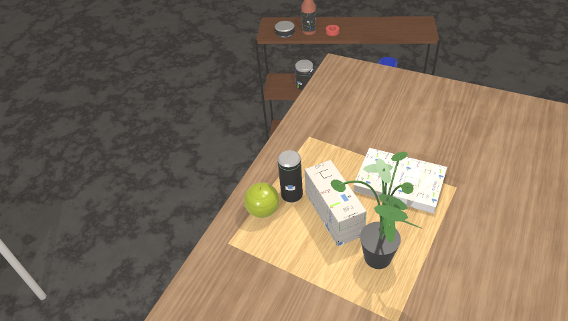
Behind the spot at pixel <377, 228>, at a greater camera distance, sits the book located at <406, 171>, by 0.17 m.
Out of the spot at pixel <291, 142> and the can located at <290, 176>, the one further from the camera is the spot at pixel <291, 142>.
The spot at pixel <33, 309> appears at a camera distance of 2.03 m.
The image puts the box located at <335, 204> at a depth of 1.08 m.
